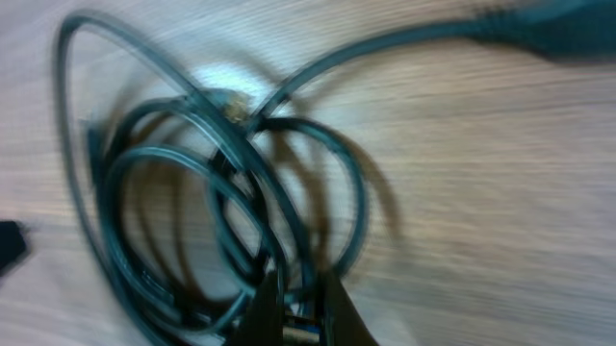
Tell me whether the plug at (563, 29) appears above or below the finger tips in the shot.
In the shot, the plug at (563, 29) is above the finger tips.

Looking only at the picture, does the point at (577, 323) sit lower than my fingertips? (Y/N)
Y.

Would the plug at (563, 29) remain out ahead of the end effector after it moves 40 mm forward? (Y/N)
N

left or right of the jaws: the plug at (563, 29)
Looks like right.

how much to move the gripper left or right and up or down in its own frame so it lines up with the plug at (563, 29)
Move the gripper 73 mm to the right and 72 mm up.

